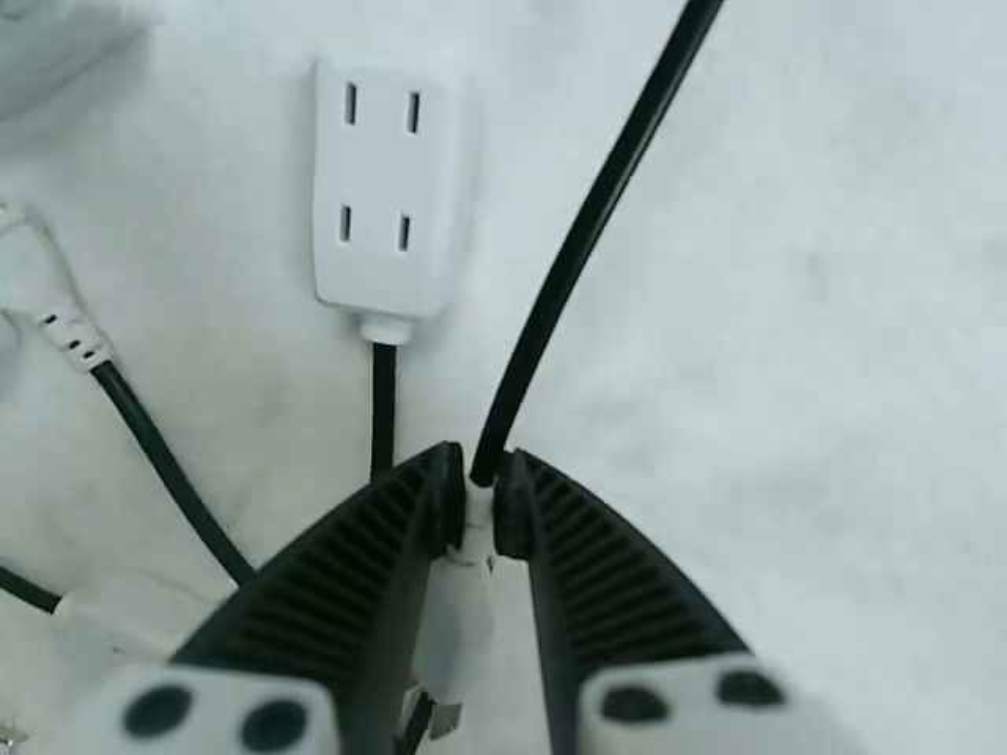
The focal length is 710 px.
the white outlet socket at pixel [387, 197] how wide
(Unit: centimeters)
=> 3 centimeters wide.
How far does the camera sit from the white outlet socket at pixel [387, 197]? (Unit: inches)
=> Estimated at 6 inches.
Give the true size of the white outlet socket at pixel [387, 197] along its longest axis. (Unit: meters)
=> around 0.06 meters
